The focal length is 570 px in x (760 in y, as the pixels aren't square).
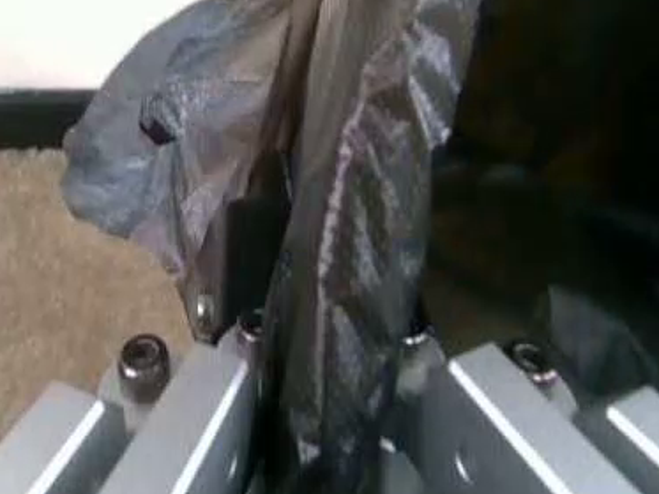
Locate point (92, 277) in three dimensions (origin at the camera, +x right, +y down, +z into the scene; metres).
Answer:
(-0.197, 0.020, 0.457)

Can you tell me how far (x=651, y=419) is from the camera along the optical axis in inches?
3.27

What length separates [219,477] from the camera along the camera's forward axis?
7.9 centimetres

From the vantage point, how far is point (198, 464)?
72mm

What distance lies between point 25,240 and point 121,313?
3.63 inches

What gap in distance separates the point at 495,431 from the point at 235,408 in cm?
3.5

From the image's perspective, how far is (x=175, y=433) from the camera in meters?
0.075

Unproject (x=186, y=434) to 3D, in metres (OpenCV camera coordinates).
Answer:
(-0.019, 0.019, 0.075)

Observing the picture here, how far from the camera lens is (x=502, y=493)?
3.17 inches

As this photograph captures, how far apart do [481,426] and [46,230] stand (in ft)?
1.492

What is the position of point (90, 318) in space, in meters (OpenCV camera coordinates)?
(-0.192, 0.044, 0.442)

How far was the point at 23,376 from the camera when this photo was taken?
0.403m

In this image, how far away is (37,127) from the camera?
465mm

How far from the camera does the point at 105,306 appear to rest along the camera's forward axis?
0.452m

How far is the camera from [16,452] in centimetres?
7.0
